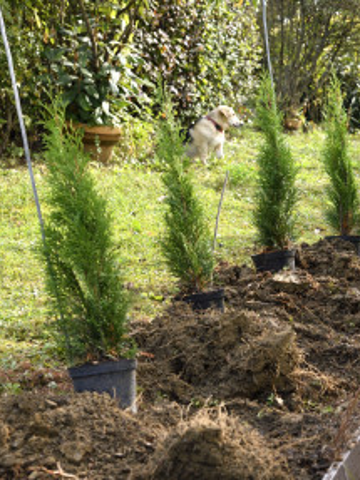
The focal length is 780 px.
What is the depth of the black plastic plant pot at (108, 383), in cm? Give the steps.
Endpoints: (68, 372), (136, 372)
Actual size ≈ 26.9 cm
Size in pixels = 136 − 68 = 68 px
Depth = focal length × actual size / size in pixels = 780 × 26.9 / 68 = 308.6 cm
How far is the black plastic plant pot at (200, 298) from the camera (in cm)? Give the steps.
Endpoints: (181, 299), (224, 299)
Actual size ≈ 23.7 cm
Size in pixels = 224 − 181 = 43 px
Depth = focal length × actual size / size in pixels = 780 × 23.7 / 43 = 429.9 cm
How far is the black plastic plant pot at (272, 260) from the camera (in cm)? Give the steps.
Endpoints: (253, 263), (295, 258)
Actual size ≈ 29.6 cm
Size in pixels = √((295 − 253)² + (263 − 258)²) = 42 px
Depth = focal length × actual size / size in pixels = 780 × 29.6 / 42 = 549.7 cm
